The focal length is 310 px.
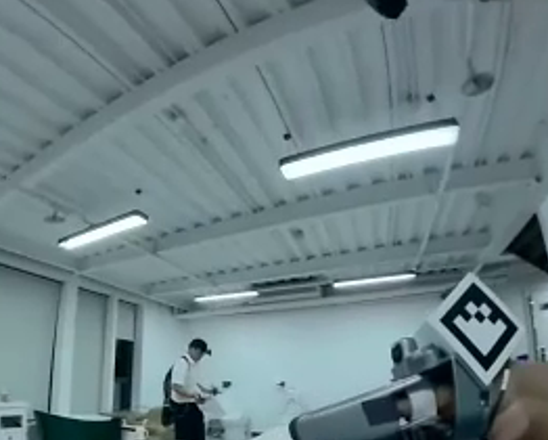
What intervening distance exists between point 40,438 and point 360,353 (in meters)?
5.74

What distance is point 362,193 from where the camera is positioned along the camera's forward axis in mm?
3709

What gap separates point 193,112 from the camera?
2.41 m

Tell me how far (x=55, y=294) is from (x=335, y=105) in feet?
15.82

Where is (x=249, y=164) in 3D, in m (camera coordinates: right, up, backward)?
(-0.215, 0.526, -3.115)

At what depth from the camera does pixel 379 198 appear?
11.978 feet

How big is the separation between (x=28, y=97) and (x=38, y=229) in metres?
2.39

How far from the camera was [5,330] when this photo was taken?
3.17m

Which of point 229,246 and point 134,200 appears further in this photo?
point 229,246

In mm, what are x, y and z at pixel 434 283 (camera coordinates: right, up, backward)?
(2971, -1020, -5869)

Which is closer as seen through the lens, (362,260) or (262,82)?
(262,82)

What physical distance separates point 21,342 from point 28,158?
2989 mm

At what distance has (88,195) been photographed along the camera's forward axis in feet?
10.12

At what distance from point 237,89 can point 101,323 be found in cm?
477.5

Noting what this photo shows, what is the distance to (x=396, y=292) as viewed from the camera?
19.251 feet

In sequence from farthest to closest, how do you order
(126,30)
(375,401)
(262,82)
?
(262,82) > (126,30) > (375,401)

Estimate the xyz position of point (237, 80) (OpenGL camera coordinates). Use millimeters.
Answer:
(-211, 969, -2242)

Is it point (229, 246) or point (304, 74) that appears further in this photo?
point (229, 246)

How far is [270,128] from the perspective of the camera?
2.73 m

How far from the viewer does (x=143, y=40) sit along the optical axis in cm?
178.1

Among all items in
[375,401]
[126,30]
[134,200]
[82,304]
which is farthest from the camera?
[82,304]

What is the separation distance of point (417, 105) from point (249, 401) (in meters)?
5.57

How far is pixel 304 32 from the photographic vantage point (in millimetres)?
1754
